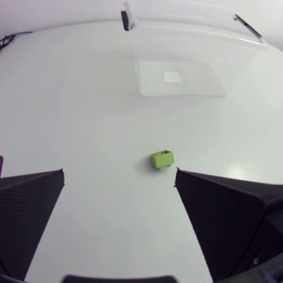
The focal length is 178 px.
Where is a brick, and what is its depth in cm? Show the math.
Location: (162, 160)
Edges: (151, 162), (174, 156)
Apparent span = sqrt((174 - 151)^2 + (162 - 156)^2) = 24 px
True span: about 3.8 cm
Depth = focal length * true span / apparent span = 178 * 3.8 / 24 = 28.2 cm
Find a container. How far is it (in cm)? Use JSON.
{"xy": [181, 79], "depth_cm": 34.6}
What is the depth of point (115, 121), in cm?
35.3
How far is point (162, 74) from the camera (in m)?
0.338
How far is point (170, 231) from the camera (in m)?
0.239
